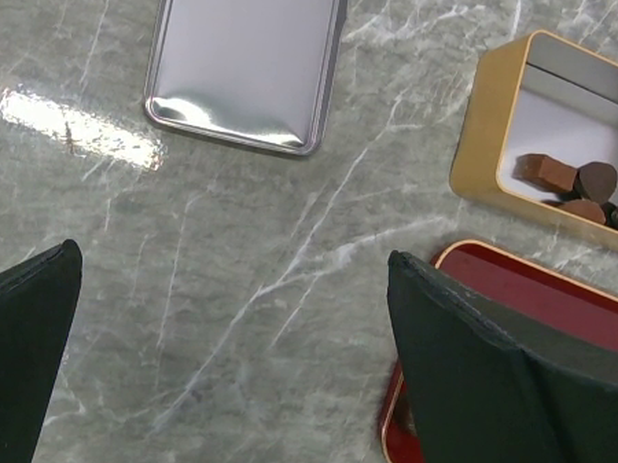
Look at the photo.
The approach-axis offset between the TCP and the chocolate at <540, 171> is 7.3 inches.
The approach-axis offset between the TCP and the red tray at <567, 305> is 4.7 inches.
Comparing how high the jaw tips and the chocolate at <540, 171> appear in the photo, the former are lower.
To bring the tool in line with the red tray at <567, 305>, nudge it right.
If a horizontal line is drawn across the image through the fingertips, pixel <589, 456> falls below it.
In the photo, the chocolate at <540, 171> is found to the right of the gripper.
